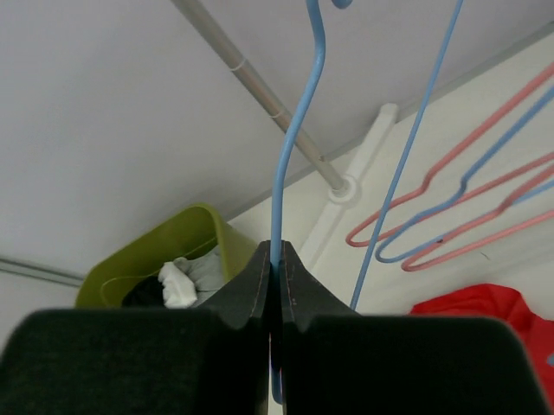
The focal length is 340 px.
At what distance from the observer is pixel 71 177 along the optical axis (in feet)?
2.004

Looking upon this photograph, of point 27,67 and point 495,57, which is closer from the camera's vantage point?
point 27,67

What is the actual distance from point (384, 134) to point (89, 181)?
0.558m

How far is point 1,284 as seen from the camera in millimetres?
734

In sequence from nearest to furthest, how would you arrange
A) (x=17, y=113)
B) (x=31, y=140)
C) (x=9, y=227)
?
(x=17, y=113) < (x=31, y=140) < (x=9, y=227)

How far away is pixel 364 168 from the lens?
24.32 inches

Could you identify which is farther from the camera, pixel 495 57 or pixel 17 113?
pixel 495 57

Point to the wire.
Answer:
(274,251)

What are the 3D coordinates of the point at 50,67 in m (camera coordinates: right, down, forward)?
(-0.308, -0.196, 0.452)

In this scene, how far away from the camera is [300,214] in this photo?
2.198ft

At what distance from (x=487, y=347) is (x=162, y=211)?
2.495 feet

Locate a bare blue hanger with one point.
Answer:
(293,130)

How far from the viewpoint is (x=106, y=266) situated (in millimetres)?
687

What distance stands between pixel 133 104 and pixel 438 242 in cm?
51.6

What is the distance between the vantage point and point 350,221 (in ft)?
1.992

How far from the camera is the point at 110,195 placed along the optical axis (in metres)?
0.668

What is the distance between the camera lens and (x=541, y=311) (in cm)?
41.4

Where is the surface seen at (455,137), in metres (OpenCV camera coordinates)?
(0.299, -0.125, 0.565)
